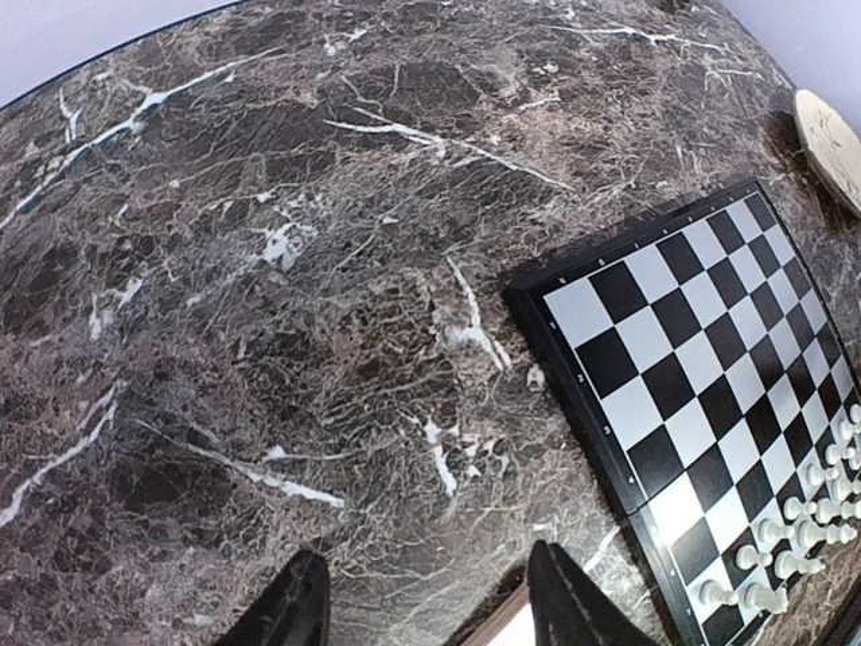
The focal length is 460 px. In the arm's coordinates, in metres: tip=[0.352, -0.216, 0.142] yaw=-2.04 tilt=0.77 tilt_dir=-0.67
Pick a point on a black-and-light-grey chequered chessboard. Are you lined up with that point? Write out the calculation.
Black-and-light-grey chequered chessboard: at (689, 346)
Going straight down, the gripper lands at: (378, 519)
Offset right in the image ≈ 0.186 m
Offset up in the image ≈ 0.086 m
Image right, in the arm's axes = (cos(yaw), sin(yaw)) = (cos(-2.04), sin(-2.04)) = (-0.452, -0.892)
Image up, in the arm's axes = (-sin(yaw), cos(yaw)) = (0.892, -0.452)
Move = offset right × image right + offset up × image up = 0.186 × (-0.452, -0.892) + 0.086 × (0.892, -0.452) = (-0.007, -0.205) m
Goal = tip + move = (0.352, -0.216) + (-0.007, -0.205) = (0.345, -0.421) m
Distance to move = √((-0.007)² + (-0.205)²) = 0.205 m
Lined up (within 0.02 m)? 0.205 ≥ 0.02, so no
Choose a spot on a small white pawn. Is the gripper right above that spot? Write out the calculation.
Small white pawn: at (713, 592)
Going straight down, the gripper lands at: (378, 519)
Offset right in the image ≈ 0.189 m
Offset up in the image ≈ -0.065 m
Image right, in the arm's axes = (cos(yaw), sin(yaw)) = (cos(-2.04), sin(-2.04)) = (-0.452, -0.892)
Image up, in the arm's axes = (-sin(yaw), cos(yaw)) = (0.892, -0.452)
Move = offset right × image right + offset up × image up = 0.189 × (-0.452, -0.892) + (-0.065) × (0.892, -0.452) = (-0.143, -0.139) m
Goal = tip + move = (0.352, -0.216) + (-0.143, -0.139) = (0.209, -0.355) m
Distance to move = √((-0.143)² + (-0.139)²) = 0.199 m
Lined up (within 0.02 m)? 0.199 ≥ 0.02, so no
